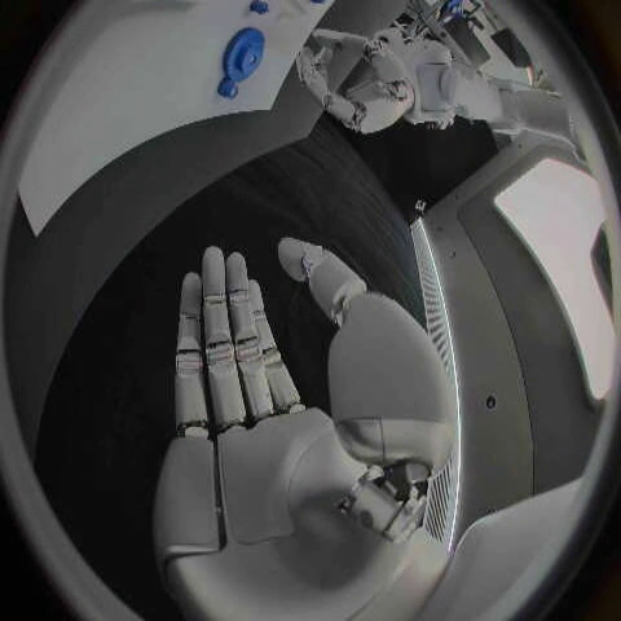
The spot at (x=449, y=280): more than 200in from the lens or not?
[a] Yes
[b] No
b
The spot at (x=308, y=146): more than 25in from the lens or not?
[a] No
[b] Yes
b
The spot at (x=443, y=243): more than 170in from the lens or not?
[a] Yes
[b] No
b
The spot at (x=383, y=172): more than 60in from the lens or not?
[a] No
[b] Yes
b
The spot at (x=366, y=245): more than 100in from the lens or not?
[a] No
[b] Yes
a
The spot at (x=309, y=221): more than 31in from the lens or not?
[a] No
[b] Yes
b
